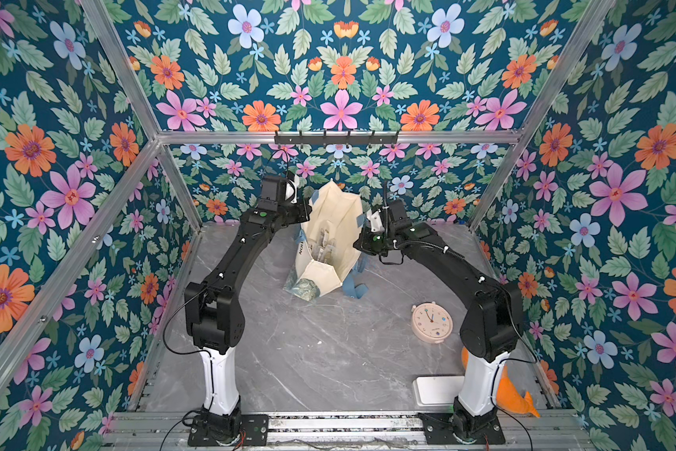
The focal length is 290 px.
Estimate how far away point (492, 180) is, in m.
1.087
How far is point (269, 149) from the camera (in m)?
0.999
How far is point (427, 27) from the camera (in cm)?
72.3
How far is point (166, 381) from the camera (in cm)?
84.5
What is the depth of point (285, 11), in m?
0.700
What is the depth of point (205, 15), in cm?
70.6
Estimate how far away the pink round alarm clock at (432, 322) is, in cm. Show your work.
True span ≈ 13.1 cm
Edges: (432, 302), (432, 342)
Span in pixels = 342 - 302 = 40 px
Depth = focal length × true span / span in pixels = 290 × 13.1 / 40 = 95.0 cm
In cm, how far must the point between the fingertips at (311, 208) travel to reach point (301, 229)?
9.6
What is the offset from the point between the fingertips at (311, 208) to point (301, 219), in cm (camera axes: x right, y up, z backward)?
-2.6, -4.3, 9.1
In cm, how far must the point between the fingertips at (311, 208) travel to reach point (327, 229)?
23.1
